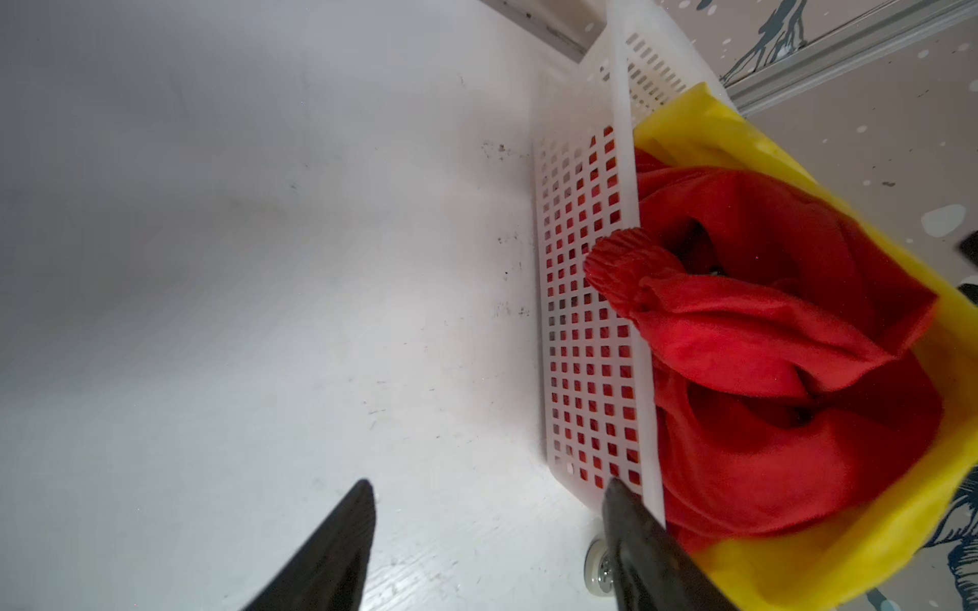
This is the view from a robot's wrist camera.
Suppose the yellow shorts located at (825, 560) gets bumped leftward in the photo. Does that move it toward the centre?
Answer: Yes
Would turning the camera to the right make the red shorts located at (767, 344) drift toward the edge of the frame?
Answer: No
